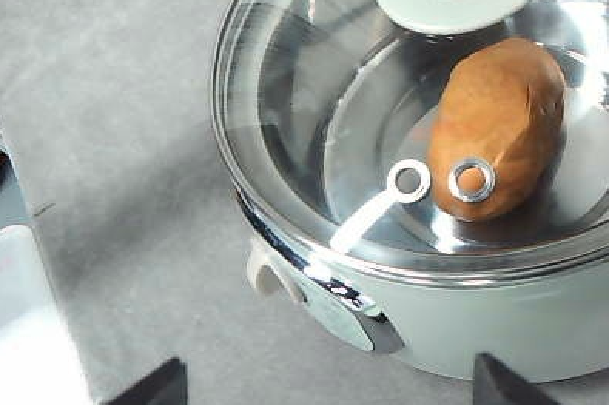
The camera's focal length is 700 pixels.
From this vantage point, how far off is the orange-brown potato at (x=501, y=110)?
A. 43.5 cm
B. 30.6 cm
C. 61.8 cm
B.

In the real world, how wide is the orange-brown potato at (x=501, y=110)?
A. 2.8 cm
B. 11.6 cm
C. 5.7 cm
C.

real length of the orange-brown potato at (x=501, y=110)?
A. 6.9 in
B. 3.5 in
B.

